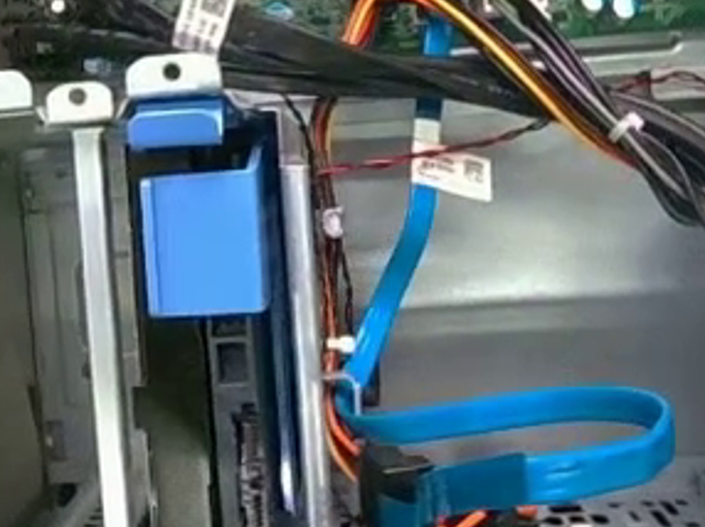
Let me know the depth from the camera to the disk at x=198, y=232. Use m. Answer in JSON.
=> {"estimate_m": 0.179}
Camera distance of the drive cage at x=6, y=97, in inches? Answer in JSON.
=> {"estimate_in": 6.9}
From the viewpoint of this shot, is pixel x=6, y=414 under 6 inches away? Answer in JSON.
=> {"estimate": false}
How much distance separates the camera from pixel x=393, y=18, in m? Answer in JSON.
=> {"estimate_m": 0.287}
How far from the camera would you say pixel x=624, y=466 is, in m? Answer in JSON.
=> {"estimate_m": 0.171}
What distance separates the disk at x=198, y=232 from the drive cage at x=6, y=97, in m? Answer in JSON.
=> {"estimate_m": 0.044}
